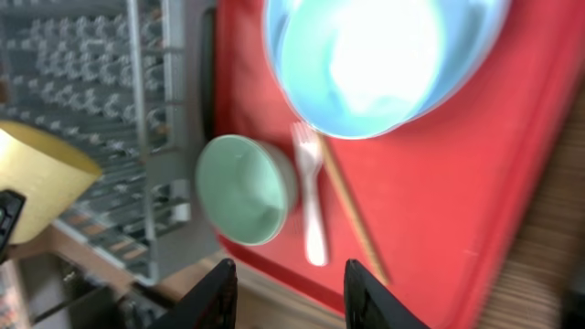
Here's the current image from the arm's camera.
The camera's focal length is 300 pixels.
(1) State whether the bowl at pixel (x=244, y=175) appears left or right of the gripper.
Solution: I'm going with left.
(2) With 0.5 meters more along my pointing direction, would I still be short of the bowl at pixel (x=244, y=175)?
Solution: no
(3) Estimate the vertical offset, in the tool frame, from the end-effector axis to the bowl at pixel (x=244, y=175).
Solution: The gripper should go 0.090 meters down.
